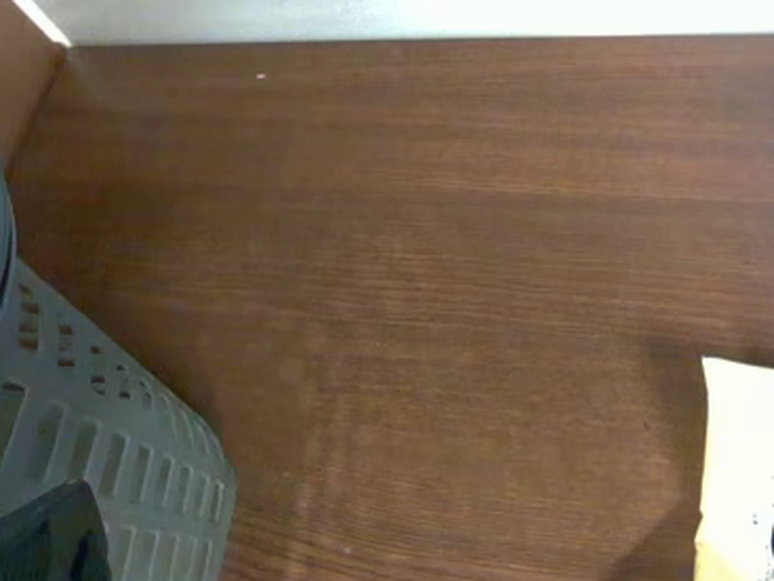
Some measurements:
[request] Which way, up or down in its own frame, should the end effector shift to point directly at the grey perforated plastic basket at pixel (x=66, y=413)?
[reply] down
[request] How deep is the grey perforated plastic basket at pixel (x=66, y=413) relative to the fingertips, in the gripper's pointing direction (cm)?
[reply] 13cm
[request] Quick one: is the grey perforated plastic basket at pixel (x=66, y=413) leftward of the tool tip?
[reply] yep
